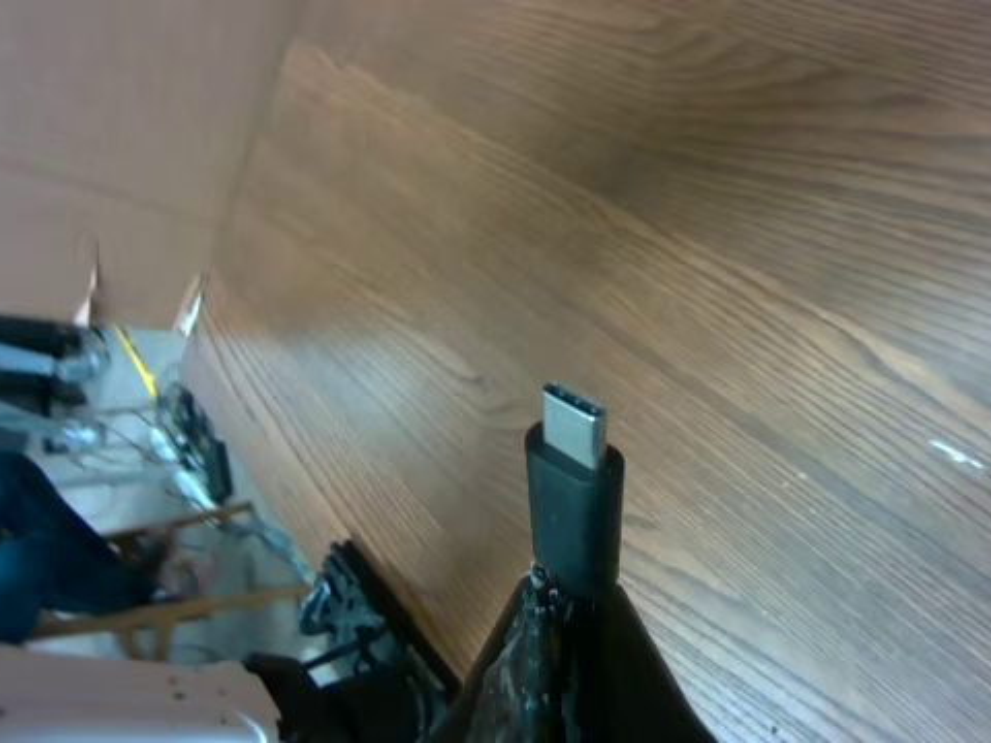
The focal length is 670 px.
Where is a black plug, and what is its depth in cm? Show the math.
Pixel: (574, 463)
Opposite edges: (529, 492), (620, 492)
Span in pixels = 620 − 529 = 91 px
Actual span ≈ 1.2 cm
Depth = focal length × actual span ÷ span in pixels = 670 × 1.2 ÷ 91 = 8.8 cm
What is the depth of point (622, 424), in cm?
44.0
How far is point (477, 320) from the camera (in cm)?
52.6
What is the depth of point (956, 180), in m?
0.333
